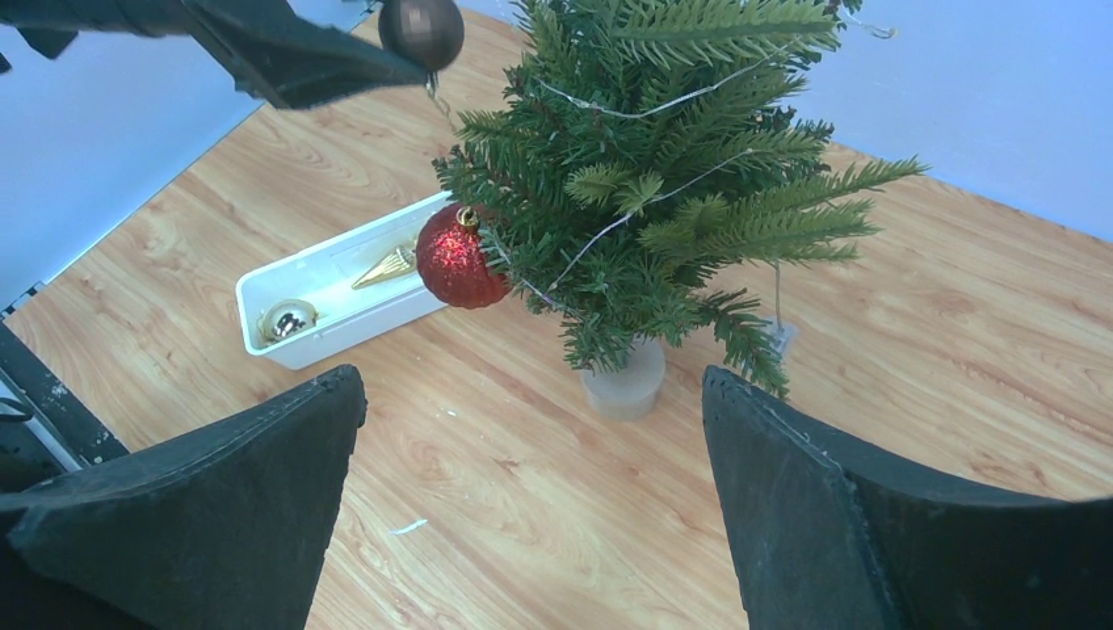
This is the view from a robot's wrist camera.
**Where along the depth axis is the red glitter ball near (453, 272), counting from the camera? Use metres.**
0.286 m

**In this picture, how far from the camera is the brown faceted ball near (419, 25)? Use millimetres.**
303 mm

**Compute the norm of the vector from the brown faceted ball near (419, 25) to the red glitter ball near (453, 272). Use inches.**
5.4 in

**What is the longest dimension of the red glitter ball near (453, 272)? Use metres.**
0.053 m

